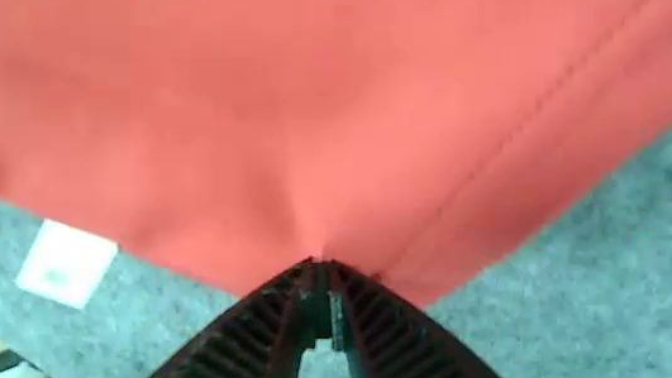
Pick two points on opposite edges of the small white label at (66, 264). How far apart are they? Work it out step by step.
Real span ≈ 2.2 cm
Edges: (30, 250), (101, 279)
Span in the image = √((101 - 30)² + (279 - 250)²) = 77 px
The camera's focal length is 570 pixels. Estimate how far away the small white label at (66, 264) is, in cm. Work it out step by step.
Distance = focal length × real span / span in the image = 570 × 2.2 / 77 = 16.3 cm
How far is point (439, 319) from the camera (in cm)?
16.3
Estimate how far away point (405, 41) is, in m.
0.123
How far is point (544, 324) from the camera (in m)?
0.160
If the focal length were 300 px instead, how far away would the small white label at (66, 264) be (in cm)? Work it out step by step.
Distance = focal length × real span / span in the image = 300 × 2.2 / 77 = 8.6 cm
